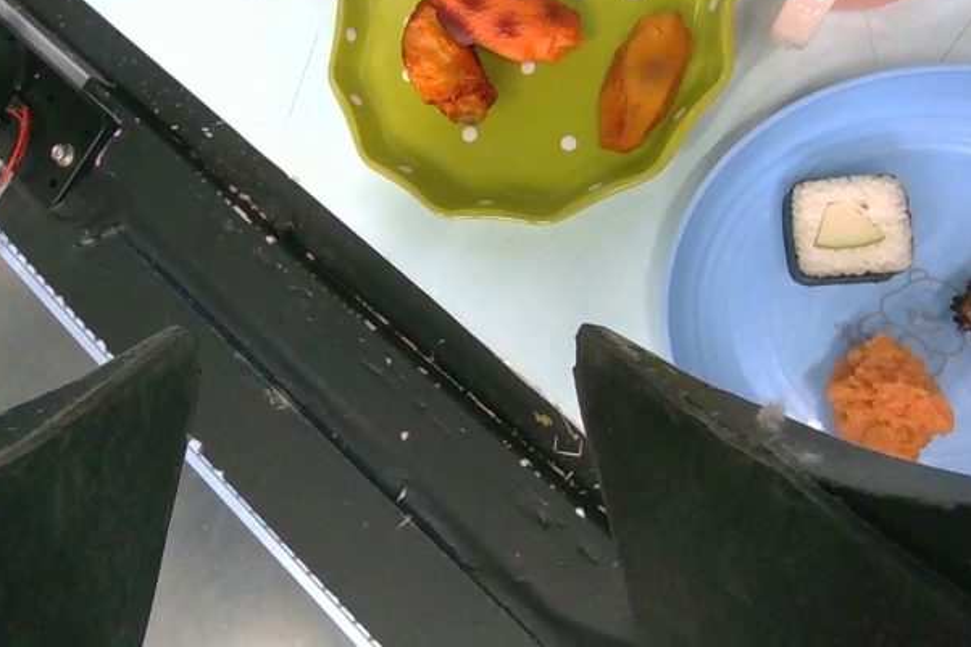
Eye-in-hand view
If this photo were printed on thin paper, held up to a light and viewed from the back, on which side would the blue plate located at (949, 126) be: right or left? left
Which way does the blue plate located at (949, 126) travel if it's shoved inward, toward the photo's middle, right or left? left
